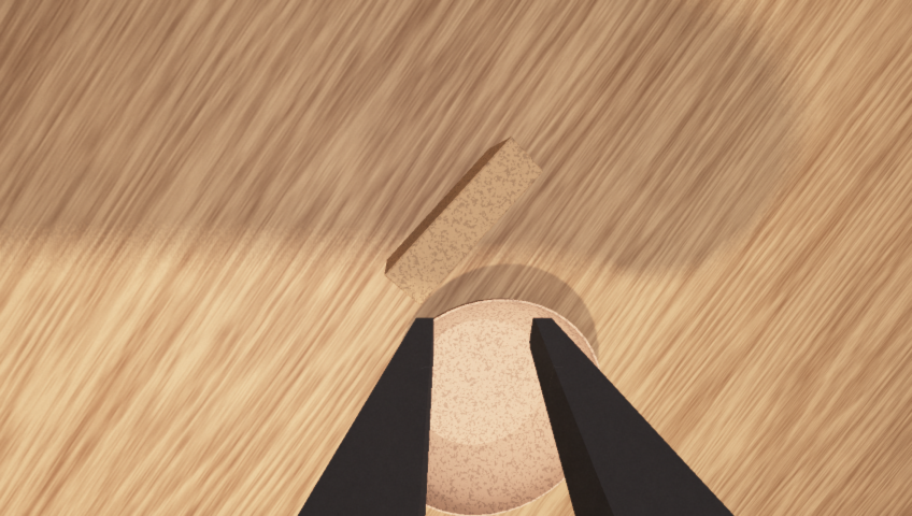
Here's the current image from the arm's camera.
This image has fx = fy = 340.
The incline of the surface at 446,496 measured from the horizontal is 66°.
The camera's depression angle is 76°.
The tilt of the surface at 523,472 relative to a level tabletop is 57°.
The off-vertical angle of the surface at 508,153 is 89°.
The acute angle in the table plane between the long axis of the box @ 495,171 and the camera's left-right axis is 47°.
